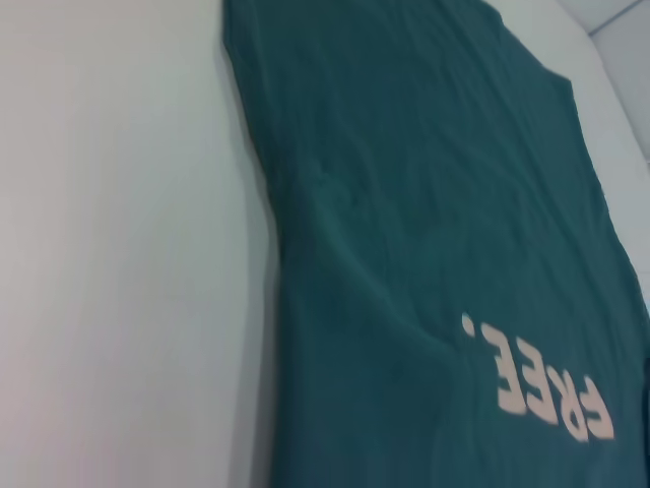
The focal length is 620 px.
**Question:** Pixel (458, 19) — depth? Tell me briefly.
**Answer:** Pixel (458, 19) sits about 62.3 centimetres away.

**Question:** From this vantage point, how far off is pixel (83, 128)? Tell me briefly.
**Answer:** About 23.9 centimetres.

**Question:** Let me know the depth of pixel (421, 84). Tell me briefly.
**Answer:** Approximately 49.3 centimetres.

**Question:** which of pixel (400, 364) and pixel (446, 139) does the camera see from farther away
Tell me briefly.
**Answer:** That would be pixel (446, 139).

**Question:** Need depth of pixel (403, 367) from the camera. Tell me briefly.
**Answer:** 28.0 centimetres, roughly.

